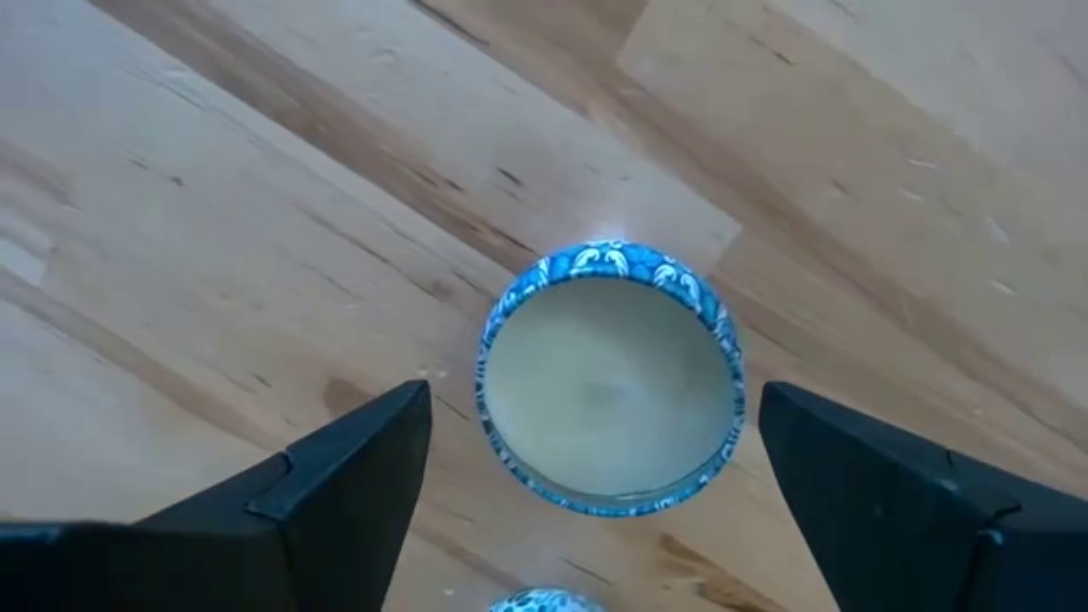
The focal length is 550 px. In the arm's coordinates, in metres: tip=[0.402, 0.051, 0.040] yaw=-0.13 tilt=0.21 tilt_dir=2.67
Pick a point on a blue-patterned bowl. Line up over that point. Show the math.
Blue-patterned bowl: pixel (621, 260)
Going straight down, the gripper lands at: (626, 326)
Gap right in the image ≈ 0.001 m
Gap up in the image ≈ 0.025 m
Image right, in the arm's axes = (cos(yaw), sin(yaw)) = (cos(-0.13), sin(-0.13)) = (0.992, -0.130)
Image up, in the arm's axes = (-sin(yaw), cos(yaw)) = (0.130, 0.992)
Move = gap right × image right + gap up × image up = 0.001 × (0.992, -0.130) + 0.025 × (0.130, 0.992) = (0.004, 0.025) m
Goal = tip + move = (0.402, 0.051) + (0.004, 0.025) = (0.406, 0.076) m
Distance to move = √(0.004² + 0.025²) = 0.025 m
Lined up before the move (within 0.02 m)? 0.025 ≥ 0.02, so no
